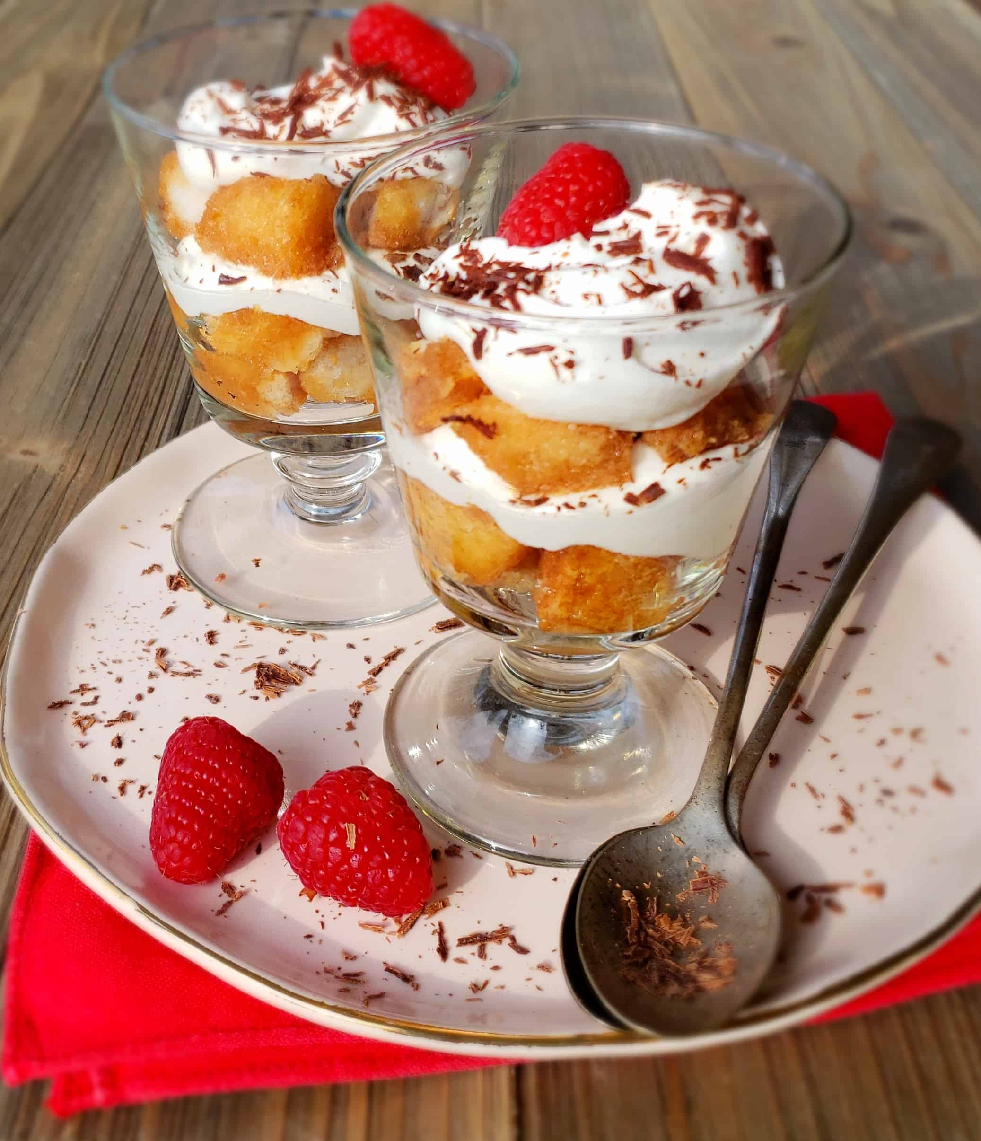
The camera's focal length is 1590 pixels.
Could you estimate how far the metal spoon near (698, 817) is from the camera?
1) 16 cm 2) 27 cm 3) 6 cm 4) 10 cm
2
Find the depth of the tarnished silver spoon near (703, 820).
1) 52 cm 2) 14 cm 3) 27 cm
3
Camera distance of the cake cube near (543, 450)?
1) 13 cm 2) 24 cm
2
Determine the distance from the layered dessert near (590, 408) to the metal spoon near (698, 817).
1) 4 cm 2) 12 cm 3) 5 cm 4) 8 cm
4
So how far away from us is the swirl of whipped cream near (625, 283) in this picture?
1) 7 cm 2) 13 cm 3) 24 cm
3
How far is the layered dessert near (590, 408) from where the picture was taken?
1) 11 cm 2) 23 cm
2
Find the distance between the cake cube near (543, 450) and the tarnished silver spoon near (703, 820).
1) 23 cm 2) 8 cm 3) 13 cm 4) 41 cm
2
